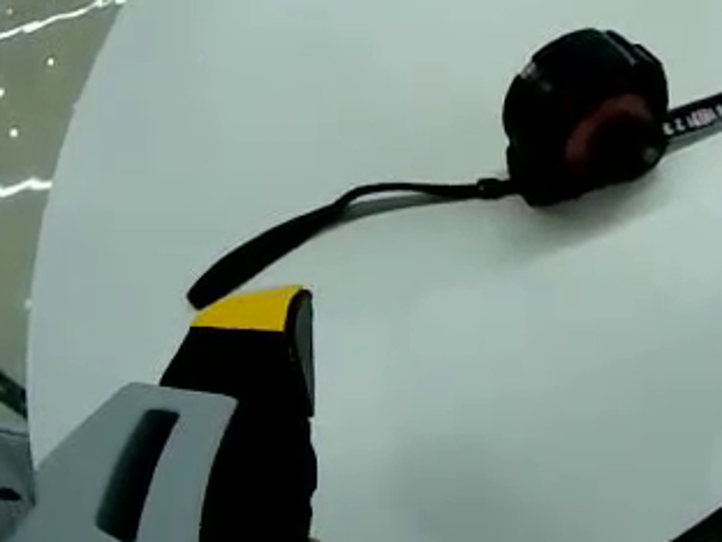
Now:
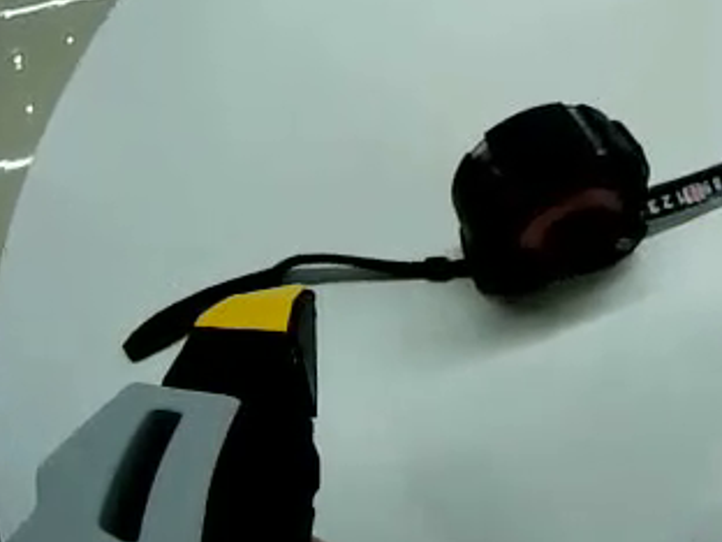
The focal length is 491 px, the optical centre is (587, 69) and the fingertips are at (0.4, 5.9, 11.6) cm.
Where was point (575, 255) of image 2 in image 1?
[609, 164]
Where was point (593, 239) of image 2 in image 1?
[624, 148]
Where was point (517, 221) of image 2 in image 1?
[564, 130]
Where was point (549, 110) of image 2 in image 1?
[583, 33]
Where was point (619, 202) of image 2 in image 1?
[647, 111]
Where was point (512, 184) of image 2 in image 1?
[559, 96]
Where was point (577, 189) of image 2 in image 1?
[615, 95]
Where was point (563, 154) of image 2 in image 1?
[601, 64]
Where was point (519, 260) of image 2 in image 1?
[559, 176]
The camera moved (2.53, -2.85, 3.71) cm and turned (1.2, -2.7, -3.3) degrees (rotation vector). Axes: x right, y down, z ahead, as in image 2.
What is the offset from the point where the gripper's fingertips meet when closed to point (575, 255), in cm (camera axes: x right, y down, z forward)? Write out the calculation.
Same point in image 1: (609, 164)
Lens distortion: too large to triangulate
Depth ≈ 20.9 cm
Right of the camera ≈ -0.6 cm
Down from the camera ≈ 8.4 cm
From the fingertips = (right, down, depth) − fingertips = (-0.6, 8.4, 20.9) − (0.4, 5.9, 11.6) = (-1.0, 2.5, 9.3) cm
Is that point where the fingertips would close? no
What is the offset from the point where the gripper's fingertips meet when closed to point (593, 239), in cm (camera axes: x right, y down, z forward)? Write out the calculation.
Same point in image 1: (624, 148)
Lens distortion: too large to triangulate
Depth ≈ 21.0 cm
Right of the camera ≈ 0.3 cm
Down from the camera ≈ 7.6 cm
From the fingertips = (right, down, depth) − fingertips = (0.3, 7.6, 21.0) − (0.4, 5.9, 11.6) = (-0.1, 1.7, 9.4) cm
Is that point where the fingertips would close? no
